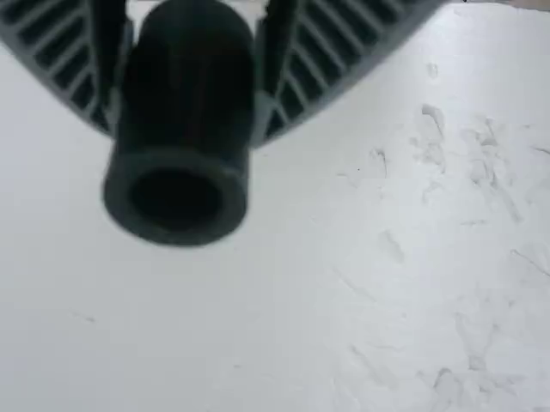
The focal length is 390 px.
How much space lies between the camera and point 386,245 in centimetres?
22.4

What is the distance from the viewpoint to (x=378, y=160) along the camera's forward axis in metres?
0.21

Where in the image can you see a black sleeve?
(176, 184)

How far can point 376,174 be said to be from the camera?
8.23 inches

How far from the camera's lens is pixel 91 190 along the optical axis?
21.8 cm

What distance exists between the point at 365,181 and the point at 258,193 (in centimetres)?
5.9

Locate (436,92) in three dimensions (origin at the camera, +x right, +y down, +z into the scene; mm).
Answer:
(82, -53, 193)

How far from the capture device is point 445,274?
0.751ft

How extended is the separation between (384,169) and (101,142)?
5.95 inches

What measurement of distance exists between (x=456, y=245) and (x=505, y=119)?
0.235ft

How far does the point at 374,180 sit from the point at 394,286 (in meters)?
0.07

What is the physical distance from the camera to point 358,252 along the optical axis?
0.741 ft

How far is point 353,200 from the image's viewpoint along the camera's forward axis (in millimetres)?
215

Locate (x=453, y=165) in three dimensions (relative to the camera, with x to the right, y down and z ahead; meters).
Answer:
(0.096, -0.018, 0.206)

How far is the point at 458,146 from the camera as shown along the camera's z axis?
0.664ft
